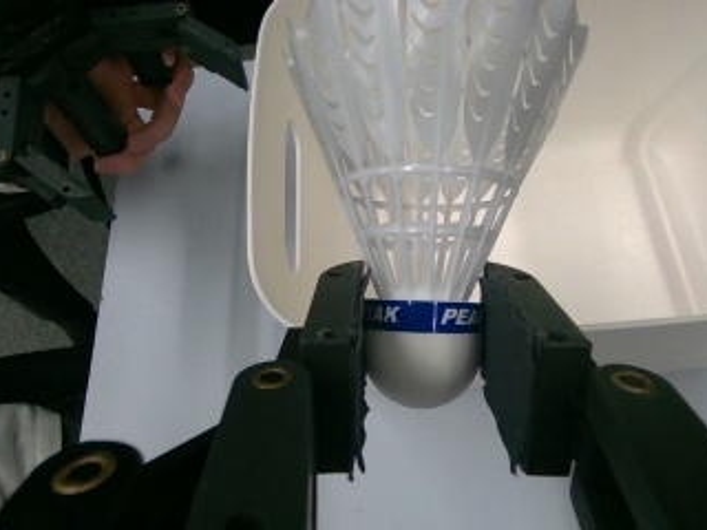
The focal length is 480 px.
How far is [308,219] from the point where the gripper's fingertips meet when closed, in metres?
0.155

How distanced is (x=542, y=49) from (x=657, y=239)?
0.946 ft

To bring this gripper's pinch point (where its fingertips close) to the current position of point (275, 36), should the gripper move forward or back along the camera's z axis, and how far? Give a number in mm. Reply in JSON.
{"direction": "forward", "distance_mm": 106}

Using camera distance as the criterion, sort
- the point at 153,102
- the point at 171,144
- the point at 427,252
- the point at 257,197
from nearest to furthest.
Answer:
the point at 427,252 → the point at 257,197 → the point at 153,102 → the point at 171,144

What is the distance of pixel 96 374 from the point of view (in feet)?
1.049

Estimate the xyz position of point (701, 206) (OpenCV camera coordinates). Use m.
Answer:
(0.224, -0.038, 0.298)

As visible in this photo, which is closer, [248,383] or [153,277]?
[248,383]

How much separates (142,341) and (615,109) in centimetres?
35.4

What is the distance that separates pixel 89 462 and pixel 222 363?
261 mm

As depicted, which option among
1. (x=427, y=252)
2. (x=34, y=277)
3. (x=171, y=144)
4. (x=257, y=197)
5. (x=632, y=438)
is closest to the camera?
(x=632, y=438)

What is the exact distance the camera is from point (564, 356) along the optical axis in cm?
6.8

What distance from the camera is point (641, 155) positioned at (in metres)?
0.329

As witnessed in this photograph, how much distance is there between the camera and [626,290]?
29.7cm

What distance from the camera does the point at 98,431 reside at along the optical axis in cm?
30.4

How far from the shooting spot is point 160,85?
0.295 m

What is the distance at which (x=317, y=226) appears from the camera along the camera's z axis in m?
0.266

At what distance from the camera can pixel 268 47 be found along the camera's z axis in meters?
0.213

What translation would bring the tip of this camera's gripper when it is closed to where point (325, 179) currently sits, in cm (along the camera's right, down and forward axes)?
(-3.0, -5.7, 17.6)

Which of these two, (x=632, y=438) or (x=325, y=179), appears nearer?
(x=632, y=438)

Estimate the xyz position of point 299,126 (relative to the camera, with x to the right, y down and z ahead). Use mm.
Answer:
(-28, -73, 256)

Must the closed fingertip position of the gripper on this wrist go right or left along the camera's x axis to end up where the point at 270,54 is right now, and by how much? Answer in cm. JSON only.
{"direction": "left", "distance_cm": 5.0}

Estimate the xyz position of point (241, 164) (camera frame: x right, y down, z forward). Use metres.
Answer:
(-0.085, -0.077, 0.372)

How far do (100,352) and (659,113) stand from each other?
408mm

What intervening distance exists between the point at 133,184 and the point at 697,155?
15.71 inches

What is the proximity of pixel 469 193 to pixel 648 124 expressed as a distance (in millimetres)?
320

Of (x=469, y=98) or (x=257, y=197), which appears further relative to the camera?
(x=257, y=197)

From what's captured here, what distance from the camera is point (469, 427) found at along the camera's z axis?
0.278 meters
